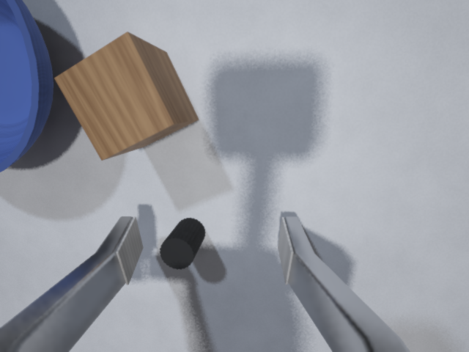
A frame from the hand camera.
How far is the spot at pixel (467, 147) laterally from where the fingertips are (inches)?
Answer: 4.4 inches right
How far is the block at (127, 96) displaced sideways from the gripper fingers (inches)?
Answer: 1.0 inches left
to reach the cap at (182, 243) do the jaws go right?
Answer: nope
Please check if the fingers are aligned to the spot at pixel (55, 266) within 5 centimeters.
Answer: nope
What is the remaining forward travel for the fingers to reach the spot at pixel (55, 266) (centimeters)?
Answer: 1.5 centimeters
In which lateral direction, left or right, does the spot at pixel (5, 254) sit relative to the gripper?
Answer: left
